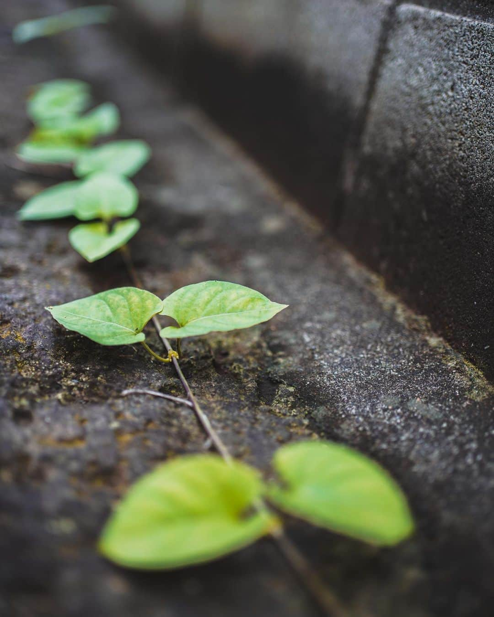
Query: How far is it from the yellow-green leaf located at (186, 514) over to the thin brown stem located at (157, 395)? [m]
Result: 0.060 m
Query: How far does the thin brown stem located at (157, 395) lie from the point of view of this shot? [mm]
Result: 224 mm
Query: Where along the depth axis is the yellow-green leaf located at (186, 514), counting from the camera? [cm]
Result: 17.0 cm
